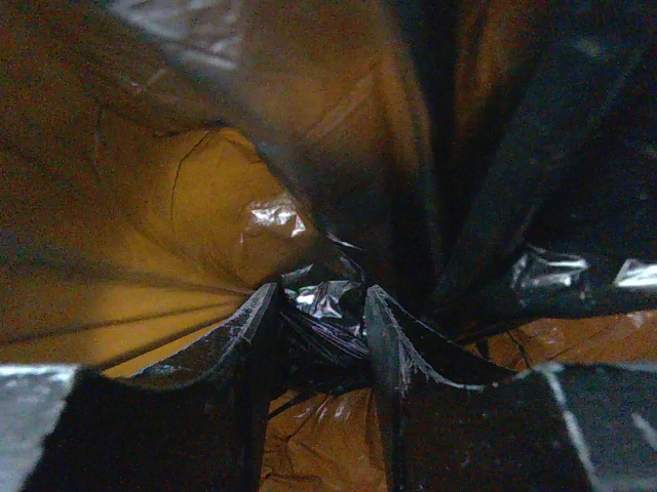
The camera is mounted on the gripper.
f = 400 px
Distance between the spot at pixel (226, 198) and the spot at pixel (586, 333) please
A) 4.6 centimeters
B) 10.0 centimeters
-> B
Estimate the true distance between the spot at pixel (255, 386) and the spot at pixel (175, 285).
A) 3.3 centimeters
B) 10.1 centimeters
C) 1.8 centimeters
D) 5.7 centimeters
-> A
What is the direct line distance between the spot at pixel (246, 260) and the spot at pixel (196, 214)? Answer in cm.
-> 1.7 centimeters
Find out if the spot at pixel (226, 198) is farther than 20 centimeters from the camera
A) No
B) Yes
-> A
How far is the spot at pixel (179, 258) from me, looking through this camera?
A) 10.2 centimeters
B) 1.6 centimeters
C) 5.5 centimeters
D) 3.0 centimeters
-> A
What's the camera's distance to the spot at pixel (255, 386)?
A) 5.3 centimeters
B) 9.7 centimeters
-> B
